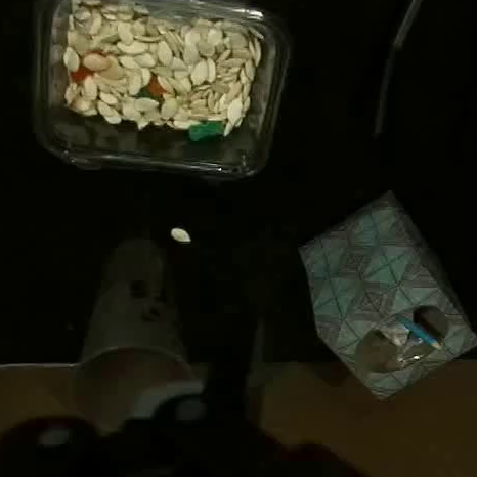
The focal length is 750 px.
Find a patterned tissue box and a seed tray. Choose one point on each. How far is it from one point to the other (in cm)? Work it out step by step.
Patterned tissue box: pixel (376, 280), depth ≈ 66.6 cm
Seed tray: pixel (126, 152), depth ≈ 61.5 cm
Gap in the image plane ≈ 23.4 cm
Depth gap = 66.6 − 61.5 = 5.1 cm
Total distance = √(gap in the image plane² + depth gap²) = √(23.4² + 5.1²) = 23.9 cm
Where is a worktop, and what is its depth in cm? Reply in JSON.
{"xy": [17, 247], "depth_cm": 70.2}
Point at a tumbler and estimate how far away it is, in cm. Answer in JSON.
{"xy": [131, 312], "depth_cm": 61.0}
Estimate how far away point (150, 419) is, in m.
0.114
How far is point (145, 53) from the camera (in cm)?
58.3
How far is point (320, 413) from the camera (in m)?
0.792
